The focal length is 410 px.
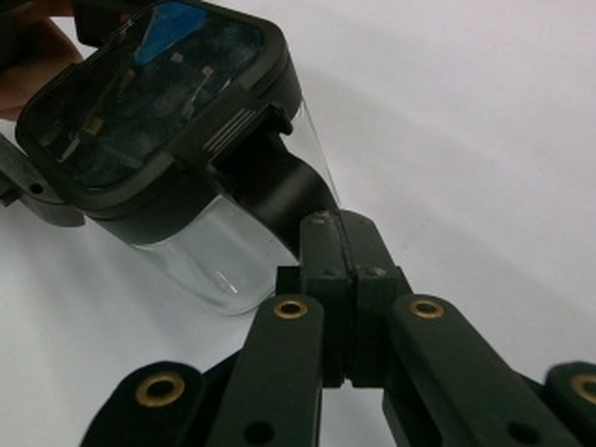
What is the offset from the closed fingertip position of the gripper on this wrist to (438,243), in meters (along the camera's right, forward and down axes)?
(0.045, 0.046, 0.001)

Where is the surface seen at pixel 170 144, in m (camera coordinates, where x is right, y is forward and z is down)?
(-0.032, 0.101, -0.020)

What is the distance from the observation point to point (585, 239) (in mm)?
143

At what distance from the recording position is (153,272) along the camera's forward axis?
19.1 cm

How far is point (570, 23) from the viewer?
197mm

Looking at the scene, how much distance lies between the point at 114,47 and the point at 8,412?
6.28 inches

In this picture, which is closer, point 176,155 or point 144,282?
point 176,155

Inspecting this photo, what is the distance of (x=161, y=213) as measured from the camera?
0.10 meters

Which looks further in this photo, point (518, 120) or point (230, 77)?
point (518, 120)

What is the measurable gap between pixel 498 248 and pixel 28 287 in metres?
0.22

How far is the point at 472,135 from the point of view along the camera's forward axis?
0.18 m

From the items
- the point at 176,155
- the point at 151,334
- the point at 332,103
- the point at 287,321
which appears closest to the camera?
the point at 287,321

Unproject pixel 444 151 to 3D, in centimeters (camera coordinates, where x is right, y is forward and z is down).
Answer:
(6.5, 17.9, -3.2)

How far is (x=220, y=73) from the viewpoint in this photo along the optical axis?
0.11m

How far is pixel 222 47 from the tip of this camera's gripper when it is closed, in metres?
0.07

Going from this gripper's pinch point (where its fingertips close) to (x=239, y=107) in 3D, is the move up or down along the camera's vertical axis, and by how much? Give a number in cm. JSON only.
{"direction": "up", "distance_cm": 3.6}

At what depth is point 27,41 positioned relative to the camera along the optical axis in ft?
0.60

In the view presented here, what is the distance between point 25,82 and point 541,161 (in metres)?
0.23

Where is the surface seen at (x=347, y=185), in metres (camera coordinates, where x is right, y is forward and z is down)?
(0.023, 0.185, -0.017)

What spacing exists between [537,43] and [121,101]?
194 mm

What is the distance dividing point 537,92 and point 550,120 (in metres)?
0.02

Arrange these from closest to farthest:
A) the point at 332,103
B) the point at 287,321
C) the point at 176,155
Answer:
the point at 287,321
the point at 176,155
the point at 332,103

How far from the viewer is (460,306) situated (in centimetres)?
14.3

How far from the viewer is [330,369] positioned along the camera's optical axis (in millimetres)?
77

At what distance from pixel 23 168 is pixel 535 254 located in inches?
7.14

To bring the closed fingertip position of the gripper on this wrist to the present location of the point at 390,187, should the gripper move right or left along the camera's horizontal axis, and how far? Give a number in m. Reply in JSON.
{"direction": "right", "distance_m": 0.031}
